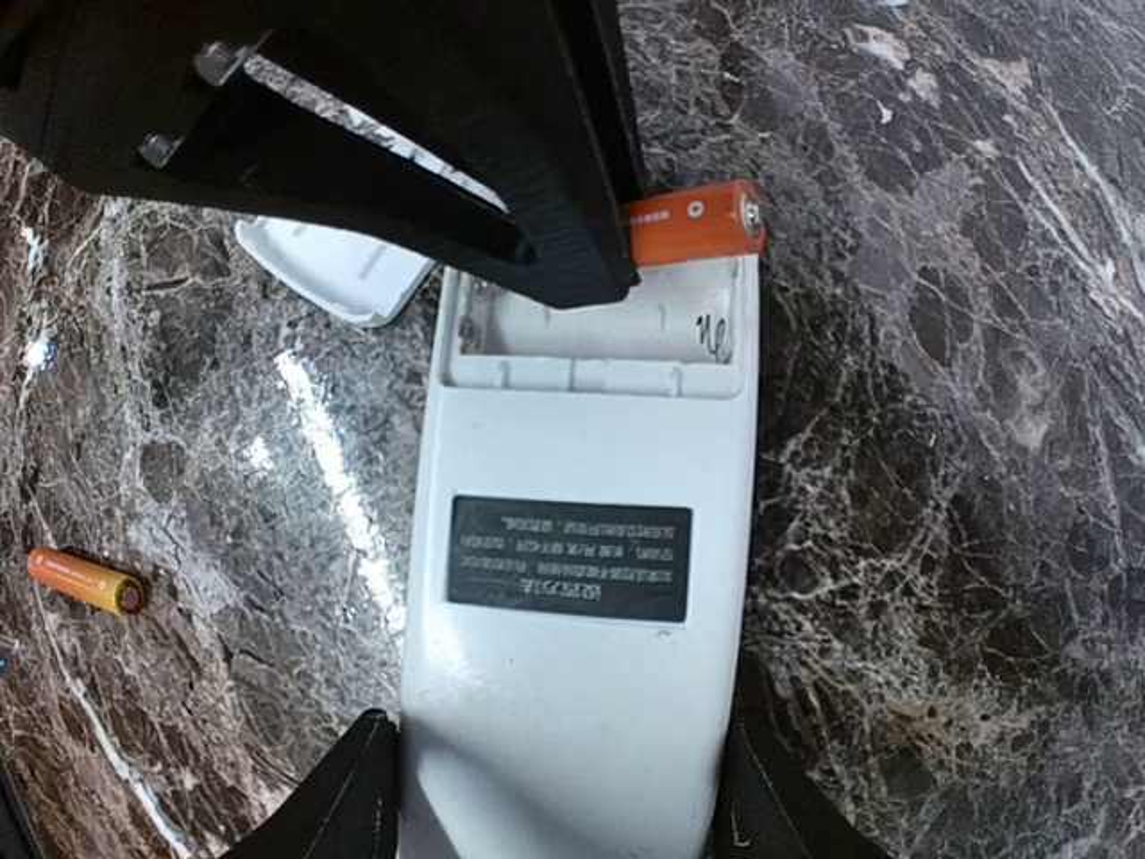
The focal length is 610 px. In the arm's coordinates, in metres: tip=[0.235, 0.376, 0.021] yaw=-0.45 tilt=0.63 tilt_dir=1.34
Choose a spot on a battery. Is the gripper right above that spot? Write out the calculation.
Battery: pixel (90, 582)
Going straight down, the gripper lands at: (558, 742)
Offset right in the picture ≈ -0.116 m
Offset up in the picture ≈ 0.019 m
Picture right, in the arm's axes = (cos(yaw), sin(yaw)) = (cos(-0.45), sin(-0.45)) = (0.900, -0.435)
Picture up, in the arm's axes = (-sin(yaw), cos(yaw)) = (0.435, 0.900)
Move = offset right * picture right + offset up * picture up = -0.116 * (0.900, -0.435) + 0.019 * (0.435, 0.900) = (-0.096, 0.068) m
Target = tip + move = (0.235, 0.376) + (-0.096, 0.068) = (0.139, 0.444) m
Distance to move = sqrt((-0.096)^2 + 0.068^2) = 0.118 m
Lined up (within 0.02 m)? 0.118 >= 0.02, so no
